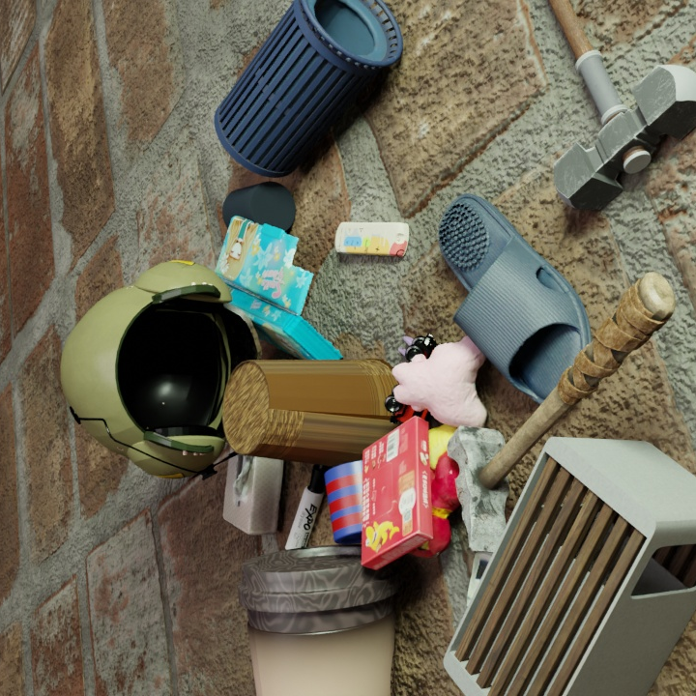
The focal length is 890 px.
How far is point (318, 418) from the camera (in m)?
0.919
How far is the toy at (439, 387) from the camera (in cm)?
88.4
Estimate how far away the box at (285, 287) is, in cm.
112.7
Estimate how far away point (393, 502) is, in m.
0.876
